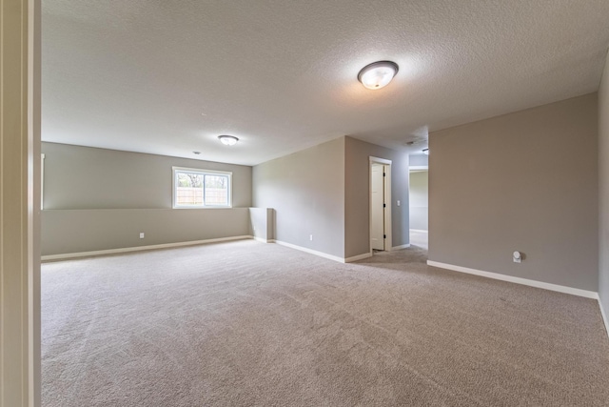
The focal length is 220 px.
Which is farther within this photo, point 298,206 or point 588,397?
point 298,206

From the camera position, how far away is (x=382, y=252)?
16.8 ft

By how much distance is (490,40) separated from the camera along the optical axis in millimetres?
1734

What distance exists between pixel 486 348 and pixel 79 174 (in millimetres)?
7389

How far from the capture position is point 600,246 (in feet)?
7.91

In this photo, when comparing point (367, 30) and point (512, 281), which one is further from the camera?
point (512, 281)

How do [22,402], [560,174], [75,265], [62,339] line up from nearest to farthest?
[22,402], [62,339], [560,174], [75,265]

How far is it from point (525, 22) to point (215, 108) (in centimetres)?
314

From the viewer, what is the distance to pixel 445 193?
12.5 ft

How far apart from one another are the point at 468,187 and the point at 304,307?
3211 mm

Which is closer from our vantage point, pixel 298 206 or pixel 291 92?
pixel 291 92

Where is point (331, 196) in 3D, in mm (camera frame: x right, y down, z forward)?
(555, -136, 4477)

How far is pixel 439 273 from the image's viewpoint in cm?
353

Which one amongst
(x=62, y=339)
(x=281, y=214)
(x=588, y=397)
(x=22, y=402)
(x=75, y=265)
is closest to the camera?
(x=22, y=402)

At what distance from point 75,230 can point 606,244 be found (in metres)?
8.08

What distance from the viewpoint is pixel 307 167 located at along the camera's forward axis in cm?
513

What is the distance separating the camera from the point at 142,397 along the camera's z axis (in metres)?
1.32

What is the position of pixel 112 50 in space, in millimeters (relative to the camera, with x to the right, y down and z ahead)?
(-1623, -1297, 1852)

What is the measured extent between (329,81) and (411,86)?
0.91 meters

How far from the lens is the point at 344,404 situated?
127cm

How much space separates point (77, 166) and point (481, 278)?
8054mm

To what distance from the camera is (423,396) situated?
52.2 inches

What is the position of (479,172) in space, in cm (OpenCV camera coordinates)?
(274, -48, 344)
